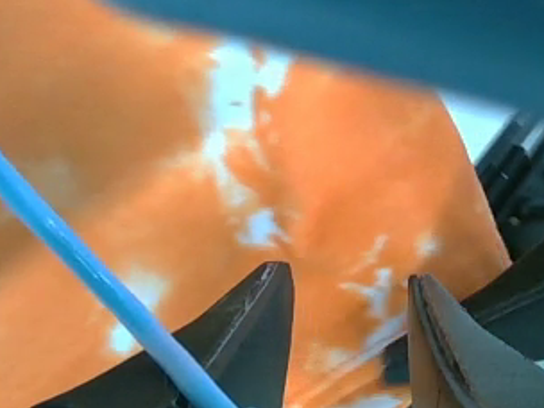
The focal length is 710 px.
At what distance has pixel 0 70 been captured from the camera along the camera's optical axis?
0.566ft

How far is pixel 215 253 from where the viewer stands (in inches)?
8.28

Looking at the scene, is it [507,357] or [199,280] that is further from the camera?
[199,280]

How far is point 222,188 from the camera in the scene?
205 mm

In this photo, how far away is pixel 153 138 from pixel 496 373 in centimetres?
12.2

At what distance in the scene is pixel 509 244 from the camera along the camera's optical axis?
420mm

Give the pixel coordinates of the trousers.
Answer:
[70, 33]

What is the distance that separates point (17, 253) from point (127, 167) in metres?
0.034

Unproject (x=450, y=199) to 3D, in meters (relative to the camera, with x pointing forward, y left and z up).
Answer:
(0.223, -0.058, 0.001)

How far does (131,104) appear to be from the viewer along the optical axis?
18.4 cm

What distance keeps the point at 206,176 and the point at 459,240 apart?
83 millimetres

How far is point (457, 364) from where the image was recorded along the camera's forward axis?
0.095 meters

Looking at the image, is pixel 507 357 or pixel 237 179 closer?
pixel 507 357

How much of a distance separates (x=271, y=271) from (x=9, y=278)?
0.078 meters

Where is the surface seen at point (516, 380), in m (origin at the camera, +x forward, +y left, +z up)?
(0.087, -0.031, -0.023)

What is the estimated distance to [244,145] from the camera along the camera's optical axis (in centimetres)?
20.4

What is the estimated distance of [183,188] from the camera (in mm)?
197
